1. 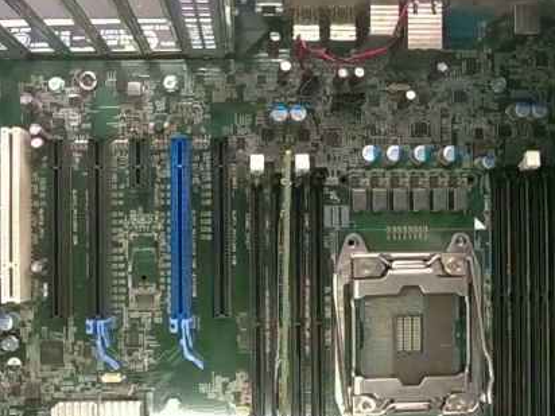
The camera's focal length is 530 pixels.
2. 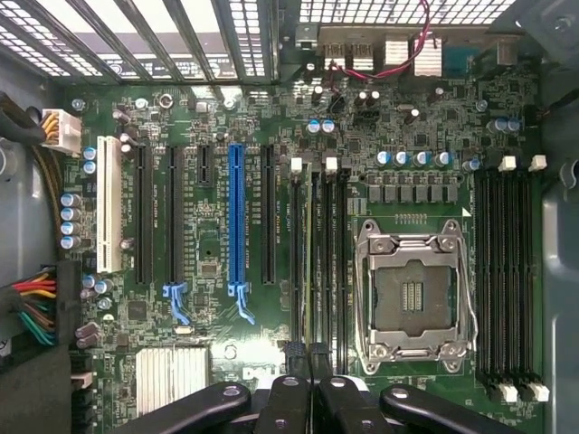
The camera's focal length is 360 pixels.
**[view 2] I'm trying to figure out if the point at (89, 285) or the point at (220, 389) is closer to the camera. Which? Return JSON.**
{"result": "point at (220, 389)"}

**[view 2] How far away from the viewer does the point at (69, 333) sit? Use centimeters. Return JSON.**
{"result_cm": 22.1}

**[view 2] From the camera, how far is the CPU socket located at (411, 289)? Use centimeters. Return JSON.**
{"result_cm": 23.8}

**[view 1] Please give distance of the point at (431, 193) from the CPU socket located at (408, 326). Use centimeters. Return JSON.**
{"result_cm": 7.0}

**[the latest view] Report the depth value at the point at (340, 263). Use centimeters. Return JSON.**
{"result_cm": 23.8}

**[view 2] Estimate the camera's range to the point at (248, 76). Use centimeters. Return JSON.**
{"result_cm": 23.0}

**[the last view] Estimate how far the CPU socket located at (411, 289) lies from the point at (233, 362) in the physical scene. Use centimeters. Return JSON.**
{"result_cm": 12.9}

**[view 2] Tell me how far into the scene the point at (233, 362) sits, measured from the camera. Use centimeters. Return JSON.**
{"result_cm": 23.7}

